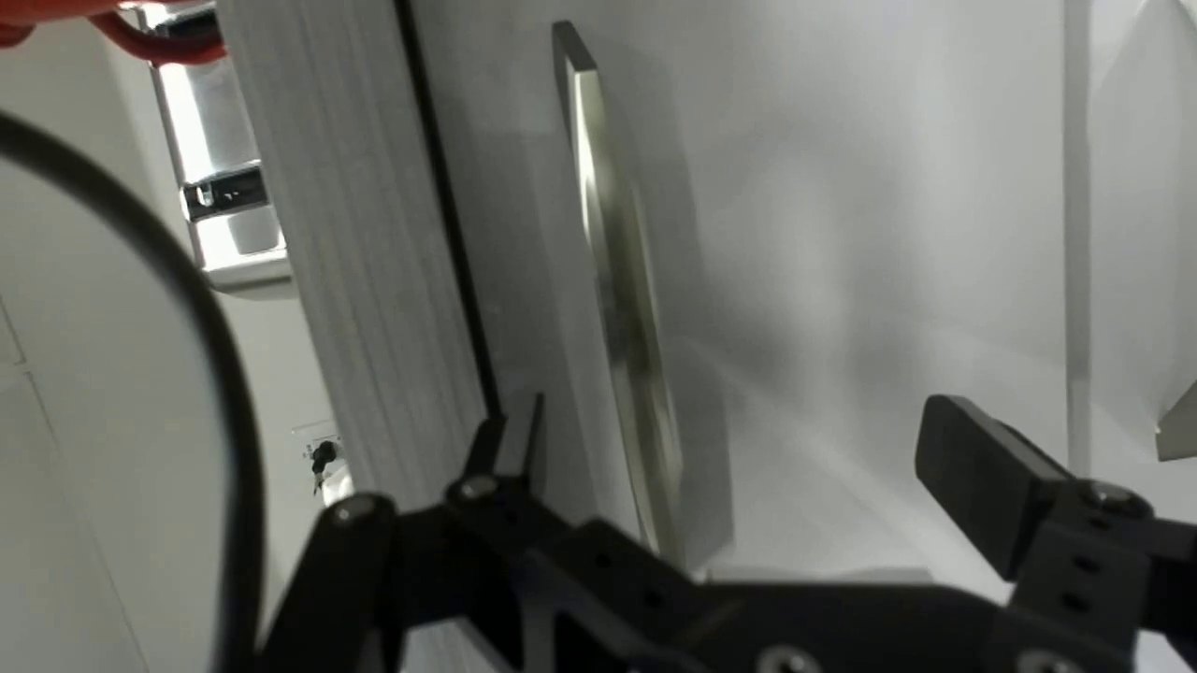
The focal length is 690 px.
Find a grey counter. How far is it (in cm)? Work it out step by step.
Position in the image: (360, 244)
Endpoints: (291, 261), (443, 226)
Size in pixels = sqrt((443 - 291)^2 + (261 - 226)^2) = 156 px
Physical size ≈ 3.6 cm
Depth = focal length * physical size / size in pixels = 690 * 3.6 / 156 = 15.9 cm
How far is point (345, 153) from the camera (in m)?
0.159
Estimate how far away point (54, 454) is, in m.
0.707
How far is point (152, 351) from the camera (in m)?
0.756
